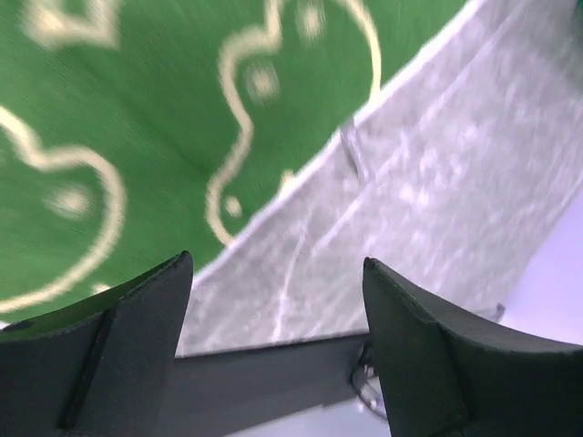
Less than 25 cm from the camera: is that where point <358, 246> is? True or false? False.
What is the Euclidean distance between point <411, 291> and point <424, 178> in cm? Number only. 25.8
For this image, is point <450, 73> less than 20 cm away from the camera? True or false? False.
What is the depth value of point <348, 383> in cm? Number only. 47.0
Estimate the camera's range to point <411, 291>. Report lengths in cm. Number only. 10.3
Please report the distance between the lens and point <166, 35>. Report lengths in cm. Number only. 16.9
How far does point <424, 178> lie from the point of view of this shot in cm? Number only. 33.6
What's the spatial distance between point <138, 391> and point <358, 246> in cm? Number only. 26.2
